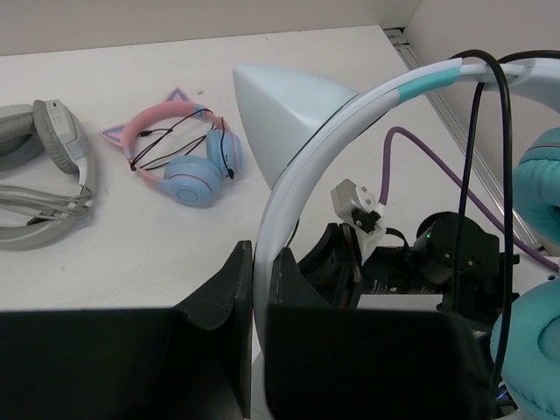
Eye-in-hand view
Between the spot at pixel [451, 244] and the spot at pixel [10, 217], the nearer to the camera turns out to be the spot at pixel [451, 244].
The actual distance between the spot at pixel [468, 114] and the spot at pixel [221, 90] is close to 57.7 cm.
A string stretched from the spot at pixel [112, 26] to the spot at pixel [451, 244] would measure 68.5 cm.
